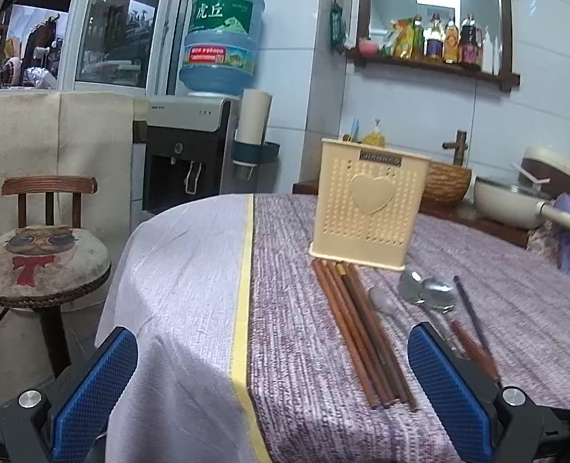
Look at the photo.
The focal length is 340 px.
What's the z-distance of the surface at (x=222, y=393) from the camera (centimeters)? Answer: Around 20.5 centimeters.
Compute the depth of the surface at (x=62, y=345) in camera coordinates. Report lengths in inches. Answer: Around 24.2 inches.
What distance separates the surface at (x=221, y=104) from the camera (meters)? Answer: Around 0.909 meters.
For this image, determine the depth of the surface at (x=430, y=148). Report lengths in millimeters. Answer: Around 1307 millimeters.
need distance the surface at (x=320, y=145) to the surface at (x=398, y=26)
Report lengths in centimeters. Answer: Around 64.0 centimeters.
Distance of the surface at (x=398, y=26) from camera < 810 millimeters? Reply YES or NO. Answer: NO.
